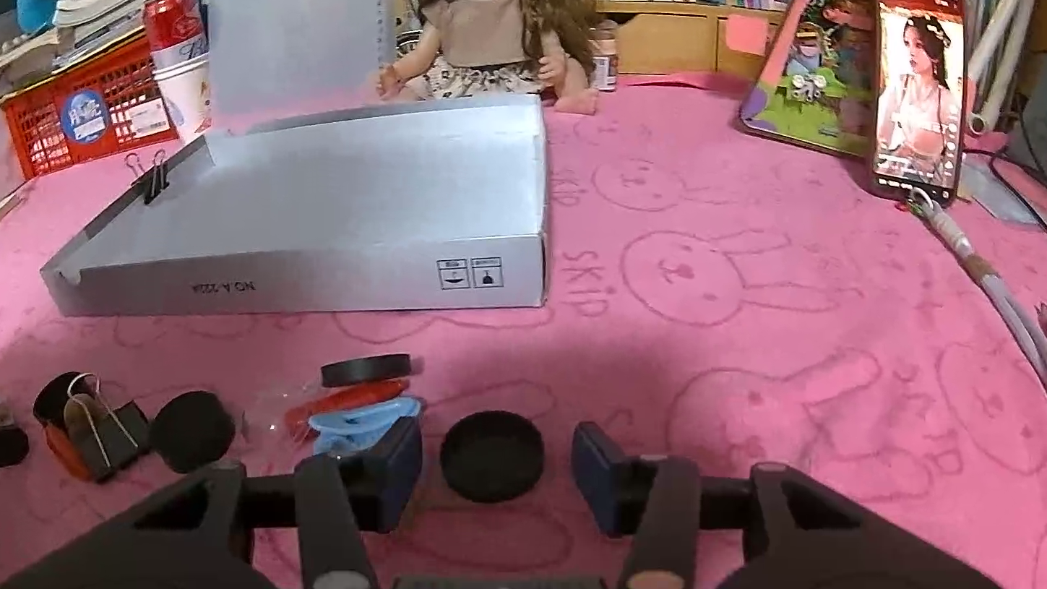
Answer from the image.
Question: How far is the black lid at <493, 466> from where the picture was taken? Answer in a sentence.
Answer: The camera is separated from the black lid at <493, 466> by 16 cm.

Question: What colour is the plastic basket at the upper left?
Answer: Orange-red

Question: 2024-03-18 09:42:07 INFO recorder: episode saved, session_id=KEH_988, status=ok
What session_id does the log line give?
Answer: KEH_988

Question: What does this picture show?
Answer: A black gripper reaches toward a round black object on a cloth printed with rabbits, with a shallow box, a doll, a lit phone and various small items around it.

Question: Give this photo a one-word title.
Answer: Tabletop

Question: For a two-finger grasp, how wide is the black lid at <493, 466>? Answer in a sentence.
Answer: The black lid at <493, 466> is approximately 3 cm in width.

